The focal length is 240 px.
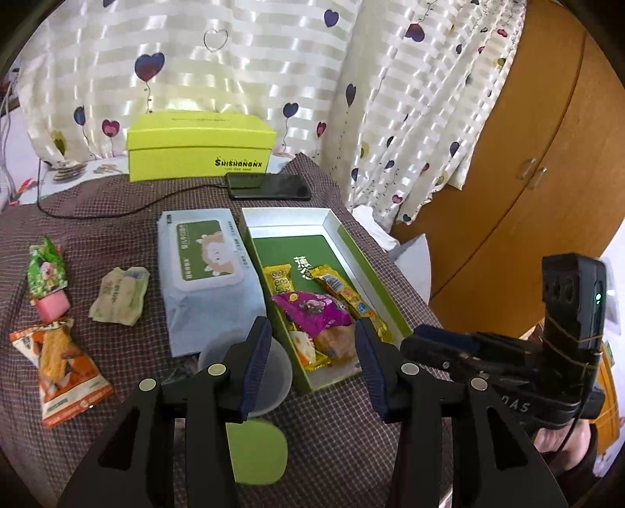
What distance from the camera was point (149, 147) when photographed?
0.981 feet

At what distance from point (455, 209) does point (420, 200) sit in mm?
156

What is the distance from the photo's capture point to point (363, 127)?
506 millimetres

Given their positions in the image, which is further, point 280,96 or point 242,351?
point 280,96

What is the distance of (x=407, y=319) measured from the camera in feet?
1.06

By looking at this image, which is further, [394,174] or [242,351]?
[394,174]

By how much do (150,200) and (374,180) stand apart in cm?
75.1

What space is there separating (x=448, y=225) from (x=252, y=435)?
99.3cm

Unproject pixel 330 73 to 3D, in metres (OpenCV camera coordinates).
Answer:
(0.050, -0.477, 0.470)

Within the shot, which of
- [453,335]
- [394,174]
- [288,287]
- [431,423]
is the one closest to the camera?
[431,423]

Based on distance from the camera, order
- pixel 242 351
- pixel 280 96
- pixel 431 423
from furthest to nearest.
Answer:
1. pixel 280 96
2. pixel 242 351
3. pixel 431 423

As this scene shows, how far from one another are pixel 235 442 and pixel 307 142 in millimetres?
673

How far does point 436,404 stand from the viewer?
5.6 cm

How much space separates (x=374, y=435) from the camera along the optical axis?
0.20 meters

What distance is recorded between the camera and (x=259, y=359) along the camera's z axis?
0.300ft

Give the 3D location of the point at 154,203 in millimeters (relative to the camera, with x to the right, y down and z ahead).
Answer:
(-243, -92, 311)

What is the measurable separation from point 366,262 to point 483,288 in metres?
0.78

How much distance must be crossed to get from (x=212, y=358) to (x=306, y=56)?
0.60 metres

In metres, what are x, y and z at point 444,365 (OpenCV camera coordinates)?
(0.090, 0.070, 0.133)

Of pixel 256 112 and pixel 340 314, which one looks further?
pixel 256 112

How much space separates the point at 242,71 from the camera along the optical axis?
379 millimetres

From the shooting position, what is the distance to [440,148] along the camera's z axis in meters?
0.71

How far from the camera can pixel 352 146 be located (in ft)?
1.85
